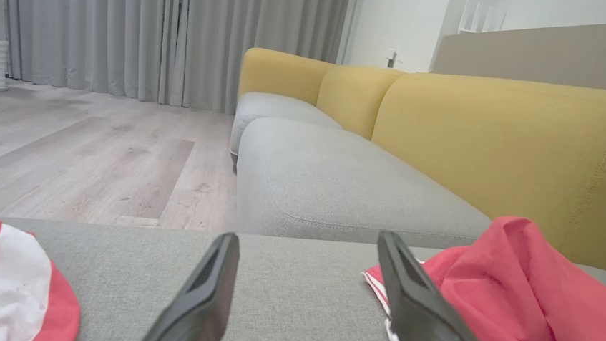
**Say the depth of the surface at (258, 308). Use millimetres.**
283 millimetres

**Estimate the camera's range to the surface at (43, 312). Use millimetres.**
224 millimetres

**The surface at (152, 129) vs the surface at (342, 310), which is nearer the lens?**
the surface at (342, 310)

**Please tell me whether the surface at (86, 59) or the surface at (159, 222) is farther from the camera.**
the surface at (86, 59)

**2000 millimetres: is the surface at (293, 222) farther than that from the camera? Answer yes or no.**
no

**I need the actual distance from the surface at (152, 129) to the surface at (258, 308), not the on-screen one. Use millimetres.**
2361 millimetres

